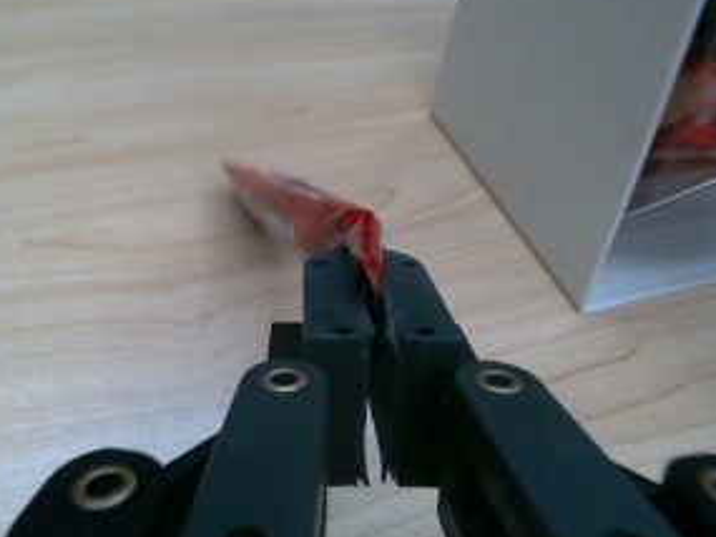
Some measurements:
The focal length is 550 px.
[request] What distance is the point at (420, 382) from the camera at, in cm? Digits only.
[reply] 8.0
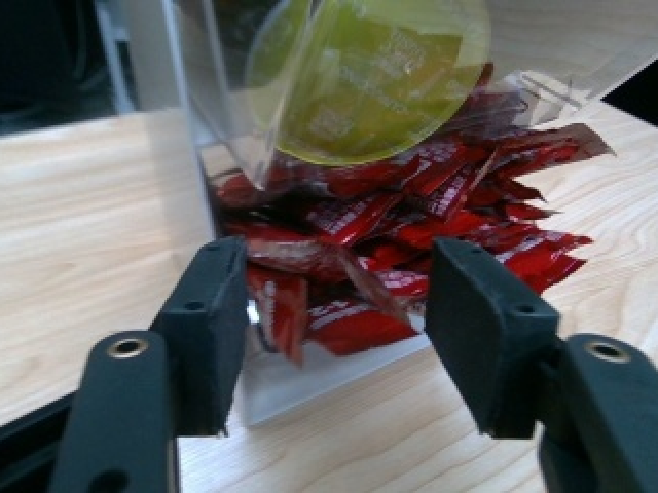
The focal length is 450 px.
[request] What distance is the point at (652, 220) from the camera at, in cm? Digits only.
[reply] 34.5
